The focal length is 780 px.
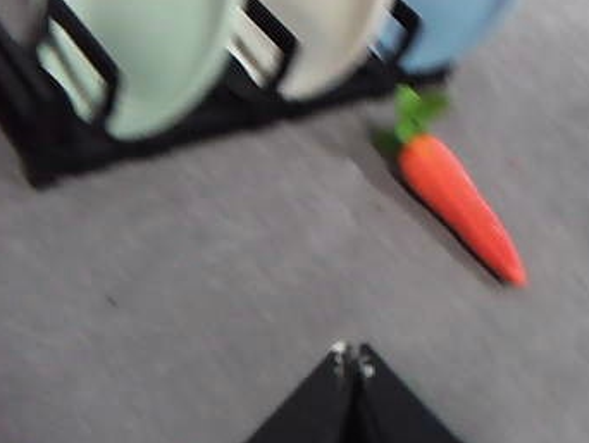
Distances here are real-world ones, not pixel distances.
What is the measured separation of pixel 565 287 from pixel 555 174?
0.463 ft

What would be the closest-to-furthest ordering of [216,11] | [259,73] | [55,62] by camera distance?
1. [216,11]
2. [55,62]
3. [259,73]

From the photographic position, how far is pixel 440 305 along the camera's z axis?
1.767ft

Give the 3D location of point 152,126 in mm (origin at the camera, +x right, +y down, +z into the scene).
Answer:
(-93, -62, 521)

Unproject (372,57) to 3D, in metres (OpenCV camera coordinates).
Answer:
(0.071, -0.149, 0.707)

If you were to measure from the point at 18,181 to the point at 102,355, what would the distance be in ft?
0.476

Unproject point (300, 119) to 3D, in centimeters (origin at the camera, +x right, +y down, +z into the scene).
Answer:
(0.5, -8.5, 65.0)

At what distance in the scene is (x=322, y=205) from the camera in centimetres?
58.1

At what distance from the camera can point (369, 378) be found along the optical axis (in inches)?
4.55

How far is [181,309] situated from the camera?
48.4 cm

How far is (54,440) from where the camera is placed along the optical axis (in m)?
0.410

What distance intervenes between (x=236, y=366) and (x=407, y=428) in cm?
37.4

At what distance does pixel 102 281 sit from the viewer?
48.4cm

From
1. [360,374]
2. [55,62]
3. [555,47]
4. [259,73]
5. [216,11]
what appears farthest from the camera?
[555,47]

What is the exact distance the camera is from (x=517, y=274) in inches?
22.27

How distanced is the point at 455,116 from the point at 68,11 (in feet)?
1.154

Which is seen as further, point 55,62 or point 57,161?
point 55,62

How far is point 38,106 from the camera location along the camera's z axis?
1.605 feet

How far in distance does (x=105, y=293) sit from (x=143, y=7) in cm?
21.0

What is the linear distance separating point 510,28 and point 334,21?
355mm

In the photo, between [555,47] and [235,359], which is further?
[555,47]

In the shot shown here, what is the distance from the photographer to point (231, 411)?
0.444 meters

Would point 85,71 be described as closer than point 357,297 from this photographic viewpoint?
No
